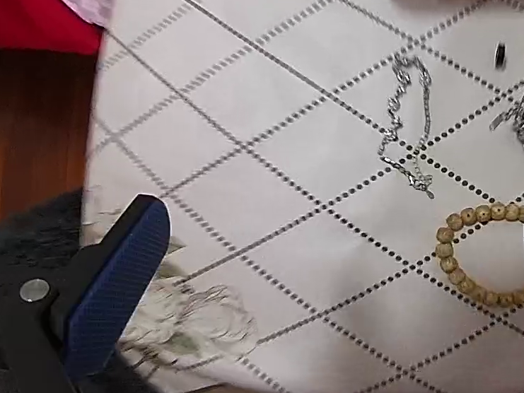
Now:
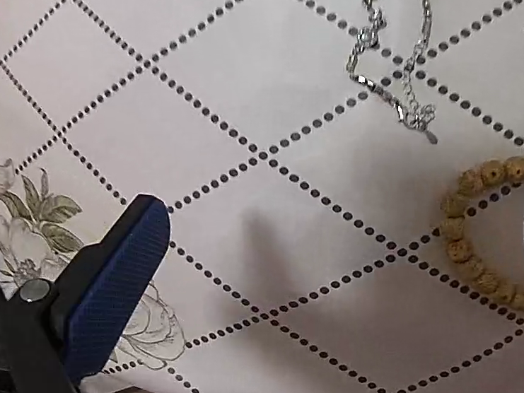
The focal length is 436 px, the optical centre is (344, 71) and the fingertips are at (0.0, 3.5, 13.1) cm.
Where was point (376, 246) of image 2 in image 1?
[396, 264]
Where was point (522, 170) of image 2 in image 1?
[486, 213]
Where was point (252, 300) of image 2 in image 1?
[311, 304]
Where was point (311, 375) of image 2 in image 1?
[349, 359]
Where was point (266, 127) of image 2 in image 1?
[326, 189]
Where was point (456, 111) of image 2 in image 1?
[445, 178]
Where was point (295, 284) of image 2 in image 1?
[342, 291]
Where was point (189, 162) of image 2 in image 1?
[272, 212]
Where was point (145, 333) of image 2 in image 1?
[227, 335]
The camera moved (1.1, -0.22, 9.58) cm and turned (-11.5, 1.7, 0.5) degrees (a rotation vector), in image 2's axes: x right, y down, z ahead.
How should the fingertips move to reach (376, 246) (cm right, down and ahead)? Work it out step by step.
In image 1: (396, 264)
Lens distortion: too large to triangulate
Depth ≈ 14.5 cm
Right of the camera ≈ 1.1 cm
Down from the camera ≈ 6.2 cm
Offset = (right, down, depth) - fingertips = (1.1, 6.2, 14.5) - (0.0, 3.5, 13.1) = (1.1, 2.7, 1.4) cm
If I closed now, would that point be between the fingertips? no
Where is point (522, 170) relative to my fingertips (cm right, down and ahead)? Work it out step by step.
In image 1: (486, 213)
Lens distortion: large, but it has little effect on this depth
With the camera's turn undone = (486, 213) rotated by (11.5, -1.7, -0.5) degrees = (467, 119)
Parallax in x = 467 - 522 = -55 px
Pixels from centre = 467 - 344 = 123 px
Depth = (focal length · move right - pixels from centre · move ahead) / parallax = (436 · 1.1 - 123 · 9.58) / (-55) = (479.6 - 1178.34) / (-55) = -698.74 / (-55) = 12.7 cm
Right of the camera ≈ 5.6 cm
Down from the camera ≈ 3.1 cm
Offset = (right, down, depth) - fingertips = (5.6, 3.1, 12.7) - (0.0, 3.5, 13.1) = (5.6, -0.4, -0.4) cm
If I closed now, would that point be between the fingertips? no
